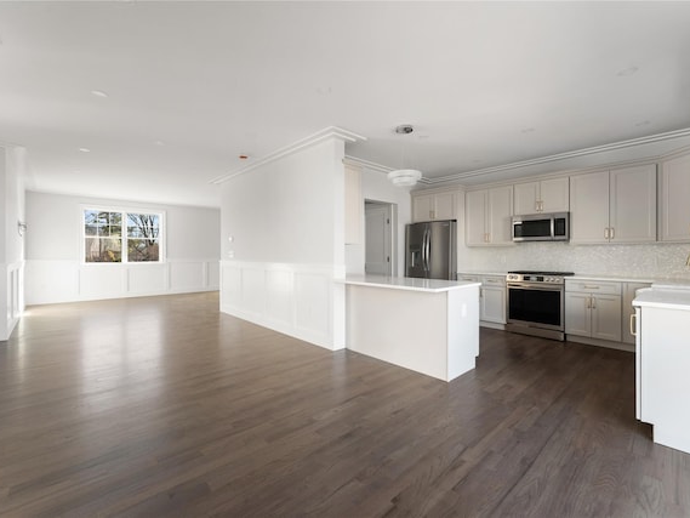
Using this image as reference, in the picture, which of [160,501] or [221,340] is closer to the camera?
[160,501]

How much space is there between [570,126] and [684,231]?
1.74 meters

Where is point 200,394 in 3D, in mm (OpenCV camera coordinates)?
(-1245, 1176, 2848)

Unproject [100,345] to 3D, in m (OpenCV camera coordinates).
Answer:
(-3.24, 1.14, 4.39)

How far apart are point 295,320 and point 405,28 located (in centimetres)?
376

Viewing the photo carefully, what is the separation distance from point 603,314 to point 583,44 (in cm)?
330

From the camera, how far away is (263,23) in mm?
2131

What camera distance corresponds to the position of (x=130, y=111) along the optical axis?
136 inches

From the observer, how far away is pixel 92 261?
8622 millimetres

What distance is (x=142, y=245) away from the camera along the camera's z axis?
30.8 feet

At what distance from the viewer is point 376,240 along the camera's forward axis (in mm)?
6316

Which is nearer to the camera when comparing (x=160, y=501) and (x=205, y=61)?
(x=160, y=501)

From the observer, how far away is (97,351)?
13.5 ft

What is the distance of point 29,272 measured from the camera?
25.6 ft

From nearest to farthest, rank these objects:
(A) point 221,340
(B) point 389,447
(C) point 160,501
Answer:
(C) point 160,501 < (B) point 389,447 < (A) point 221,340

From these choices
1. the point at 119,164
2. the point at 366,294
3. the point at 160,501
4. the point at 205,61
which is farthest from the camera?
the point at 119,164

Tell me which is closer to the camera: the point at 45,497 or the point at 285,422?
the point at 45,497

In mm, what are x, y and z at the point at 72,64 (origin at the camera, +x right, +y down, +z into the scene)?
(-2150, -1532, 2620)

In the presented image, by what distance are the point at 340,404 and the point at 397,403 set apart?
0.47 metres

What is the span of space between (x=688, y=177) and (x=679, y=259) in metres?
1.01

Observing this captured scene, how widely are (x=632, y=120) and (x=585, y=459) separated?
12.2 ft

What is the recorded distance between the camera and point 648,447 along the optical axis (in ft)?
6.61

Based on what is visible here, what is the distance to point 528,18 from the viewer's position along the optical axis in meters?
2.04
